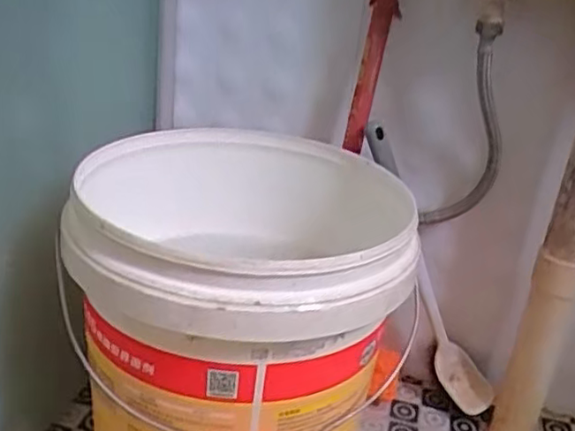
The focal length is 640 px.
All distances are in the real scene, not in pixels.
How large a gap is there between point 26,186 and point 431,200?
44.3 centimetres

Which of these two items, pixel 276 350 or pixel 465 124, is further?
pixel 465 124

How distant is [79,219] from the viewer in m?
0.47

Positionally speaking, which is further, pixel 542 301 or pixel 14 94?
pixel 542 301

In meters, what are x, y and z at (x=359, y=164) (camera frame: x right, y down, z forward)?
(0.071, -0.050, 0.636)

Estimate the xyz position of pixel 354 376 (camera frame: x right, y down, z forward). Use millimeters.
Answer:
(55, 132, 524)

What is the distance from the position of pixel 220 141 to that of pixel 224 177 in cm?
4.9

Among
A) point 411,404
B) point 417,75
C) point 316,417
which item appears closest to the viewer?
point 316,417

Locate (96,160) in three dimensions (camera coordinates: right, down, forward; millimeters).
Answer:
(-169, -49, 571)

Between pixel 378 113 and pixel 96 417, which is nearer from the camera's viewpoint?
pixel 96 417

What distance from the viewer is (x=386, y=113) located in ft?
2.27

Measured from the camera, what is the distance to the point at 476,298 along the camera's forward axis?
0.88 meters

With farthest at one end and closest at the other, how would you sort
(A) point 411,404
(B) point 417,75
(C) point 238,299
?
1. (A) point 411,404
2. (B) point 417,75
3. (C) point 238,299

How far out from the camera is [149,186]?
2.165 feet

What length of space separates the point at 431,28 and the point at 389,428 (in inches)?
17.96

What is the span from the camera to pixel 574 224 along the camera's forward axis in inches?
24.97

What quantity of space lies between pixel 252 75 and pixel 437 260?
1.075 feet

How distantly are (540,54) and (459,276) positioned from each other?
0.31 m

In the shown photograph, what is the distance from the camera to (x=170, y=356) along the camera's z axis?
47.2 centimetres

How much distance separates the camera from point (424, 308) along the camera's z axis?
2.447 feet

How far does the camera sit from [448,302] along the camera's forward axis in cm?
89.4

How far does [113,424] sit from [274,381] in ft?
0.59

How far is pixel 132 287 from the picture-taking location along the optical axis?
1.455 ft
